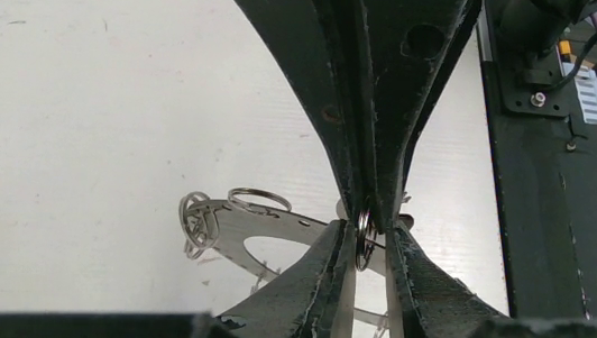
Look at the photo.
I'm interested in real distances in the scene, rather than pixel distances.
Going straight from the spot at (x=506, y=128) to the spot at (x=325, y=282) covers 39 centimetres.
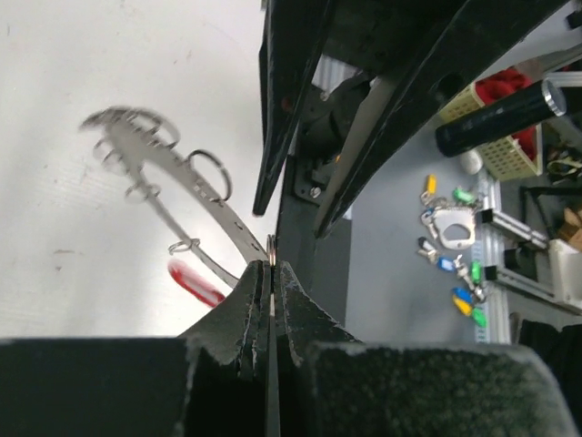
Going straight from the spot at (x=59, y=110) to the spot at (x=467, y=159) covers 76 centimetres.
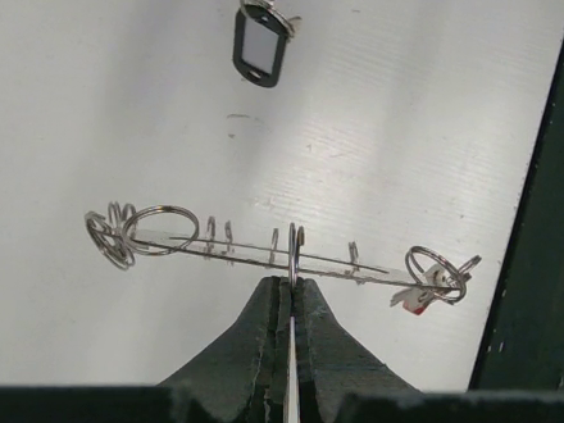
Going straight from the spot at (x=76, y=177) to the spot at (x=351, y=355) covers 39 centimetres.
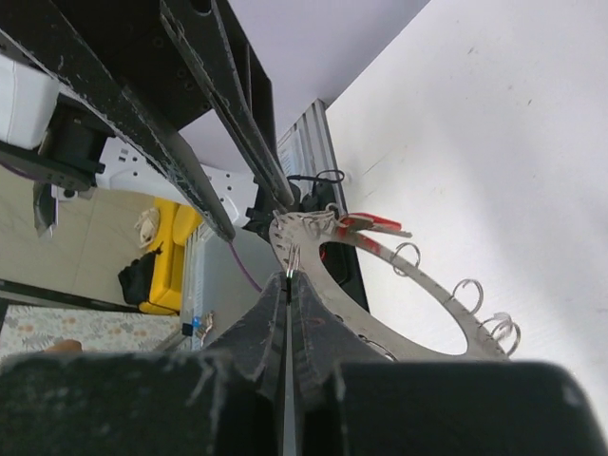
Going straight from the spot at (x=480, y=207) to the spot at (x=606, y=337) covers 17 centimetres.
